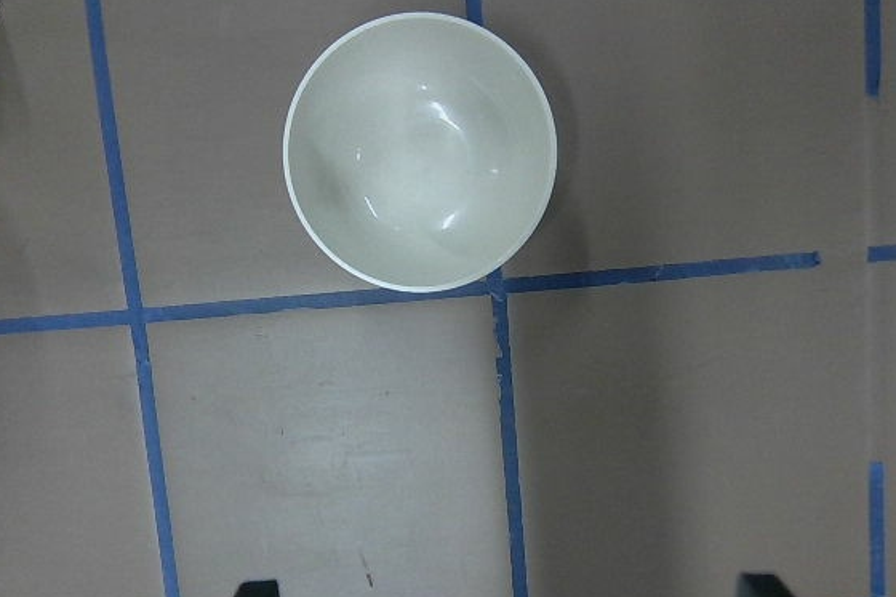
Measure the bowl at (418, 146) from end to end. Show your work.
Actual size ≈ 15.7 cm
Opposite edges: (322, 249), (517, 54)
Size in pixels = √((517 − 322)² + (249 − 54)²) = 276 px
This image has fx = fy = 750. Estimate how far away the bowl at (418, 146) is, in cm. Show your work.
Depth = focal length × actual size / size in pixels = 750 × 15.7 / 276 = 42.7 cm
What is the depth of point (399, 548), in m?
0.510
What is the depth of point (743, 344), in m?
0.481
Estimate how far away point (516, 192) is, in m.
0.457
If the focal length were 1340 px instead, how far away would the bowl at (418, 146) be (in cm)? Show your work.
Depth = focal length × actual size / size in pixels = 1340 × 15.7 / 276 = 76.2 cm
